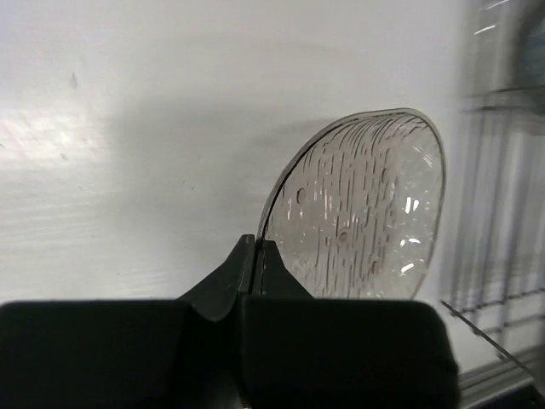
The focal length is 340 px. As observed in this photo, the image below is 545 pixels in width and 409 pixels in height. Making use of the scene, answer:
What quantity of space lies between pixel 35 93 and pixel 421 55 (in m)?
0.286

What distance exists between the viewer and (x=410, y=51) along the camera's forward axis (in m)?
0.278

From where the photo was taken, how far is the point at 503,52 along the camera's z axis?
31.8 cm

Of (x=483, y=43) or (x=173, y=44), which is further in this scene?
(x=483, y=43)

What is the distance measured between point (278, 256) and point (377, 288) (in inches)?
4.37

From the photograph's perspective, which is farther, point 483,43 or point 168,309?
point 483,43

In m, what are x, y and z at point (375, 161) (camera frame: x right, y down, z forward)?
(0.057, -0.025, 0.184)

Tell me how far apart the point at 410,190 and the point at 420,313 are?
17.8 cm

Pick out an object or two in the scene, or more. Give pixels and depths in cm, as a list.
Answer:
- pale beige plate (367, 212): 18.9 cm

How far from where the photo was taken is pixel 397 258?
206mm

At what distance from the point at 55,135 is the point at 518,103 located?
40.4 centimetres

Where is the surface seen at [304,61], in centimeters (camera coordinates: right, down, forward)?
(2.3, -10.7, 24.4)

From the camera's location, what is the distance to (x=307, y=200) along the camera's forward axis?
166 millimetres

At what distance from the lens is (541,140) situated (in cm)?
36.2

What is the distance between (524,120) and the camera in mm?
345

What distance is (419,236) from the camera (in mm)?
209

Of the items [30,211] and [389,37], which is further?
[389,37]

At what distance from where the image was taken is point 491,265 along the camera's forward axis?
0.366m
